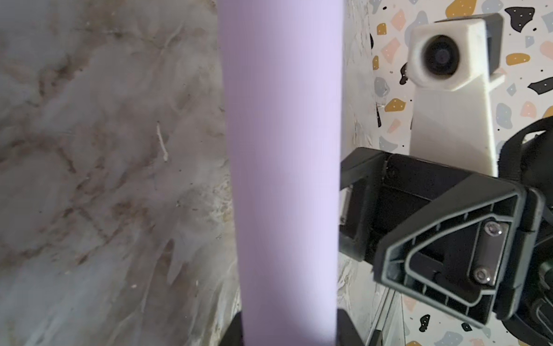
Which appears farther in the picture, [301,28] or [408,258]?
[408,258]

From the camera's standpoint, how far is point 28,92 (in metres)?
0.117

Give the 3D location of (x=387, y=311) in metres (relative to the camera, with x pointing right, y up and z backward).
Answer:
(0.204, -0.234, -0.583)

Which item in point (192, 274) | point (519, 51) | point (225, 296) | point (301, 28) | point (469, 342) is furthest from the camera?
point (469, 342)

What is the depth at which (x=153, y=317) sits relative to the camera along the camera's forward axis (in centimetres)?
16.1

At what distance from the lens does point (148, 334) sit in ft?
0.523

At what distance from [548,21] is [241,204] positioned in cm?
67.8

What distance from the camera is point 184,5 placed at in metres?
0.179

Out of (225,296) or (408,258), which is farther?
(225,296)

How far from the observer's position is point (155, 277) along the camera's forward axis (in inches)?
6.40

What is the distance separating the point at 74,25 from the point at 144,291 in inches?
4.49

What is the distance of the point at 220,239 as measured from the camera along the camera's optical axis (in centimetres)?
20.4

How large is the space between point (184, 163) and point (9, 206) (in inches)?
3.09

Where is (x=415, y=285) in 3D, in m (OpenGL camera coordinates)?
(0.060, -0.045, -0.136)

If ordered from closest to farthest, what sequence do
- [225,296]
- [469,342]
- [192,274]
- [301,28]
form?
[301,28]
[192,274]
[225,296]
[469,342]

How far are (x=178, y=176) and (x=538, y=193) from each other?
18.1 centimetres

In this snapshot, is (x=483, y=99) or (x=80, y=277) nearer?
(x=80, y=277)

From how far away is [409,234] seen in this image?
0.119 metres

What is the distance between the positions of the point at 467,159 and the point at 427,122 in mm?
30

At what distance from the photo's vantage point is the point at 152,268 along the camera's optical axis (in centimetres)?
16.1

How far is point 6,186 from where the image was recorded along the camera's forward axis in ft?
0.369

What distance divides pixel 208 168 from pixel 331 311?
0.137m

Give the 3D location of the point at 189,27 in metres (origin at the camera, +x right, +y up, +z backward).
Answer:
(-0.051, 0.079, -0.182)
